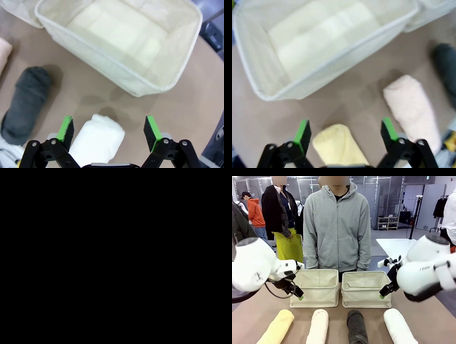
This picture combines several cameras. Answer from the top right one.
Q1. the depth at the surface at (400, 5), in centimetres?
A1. Depth: 18.7 centimetres.

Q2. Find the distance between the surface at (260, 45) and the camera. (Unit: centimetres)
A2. Approximately 21.9 centimetres.

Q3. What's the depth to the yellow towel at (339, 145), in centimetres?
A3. Maybe 21.4 centimetres.

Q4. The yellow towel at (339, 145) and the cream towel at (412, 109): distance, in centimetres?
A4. It's about 15.7 centimetres.

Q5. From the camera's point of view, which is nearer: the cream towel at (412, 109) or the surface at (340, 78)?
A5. Going with the cream towel at (412, 109).

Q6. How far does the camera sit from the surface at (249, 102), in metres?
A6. Depth: 0.276 metres.

